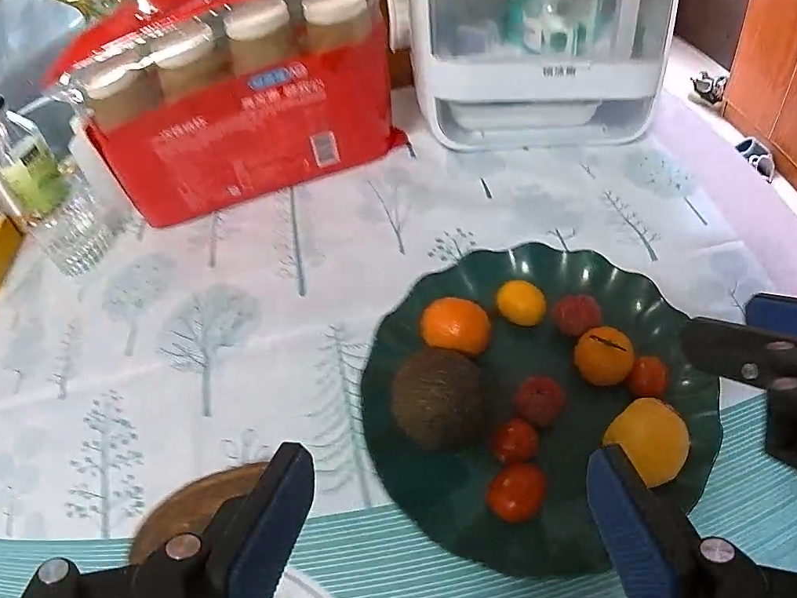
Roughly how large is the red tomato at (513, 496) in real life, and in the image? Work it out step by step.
True size ≈ 3.6 cm
Edge pixels: (502, 520), (531, 463)
Apparent size = √((531 − 502)² + (520 − 463)²) = 64 px
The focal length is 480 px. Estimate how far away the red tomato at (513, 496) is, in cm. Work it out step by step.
Depth = focal length × true size ÷ apparent size = 480 × 3.6 ÷ 64 = 27.0 cm
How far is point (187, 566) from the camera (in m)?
0.07
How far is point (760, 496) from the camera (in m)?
0.27
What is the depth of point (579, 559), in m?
0.24
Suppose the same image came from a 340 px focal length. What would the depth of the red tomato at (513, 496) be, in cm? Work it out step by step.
Depth = focal length × true size ÷ apparent size = 340 × 3.6 ÷ 64 = 19.1 cm
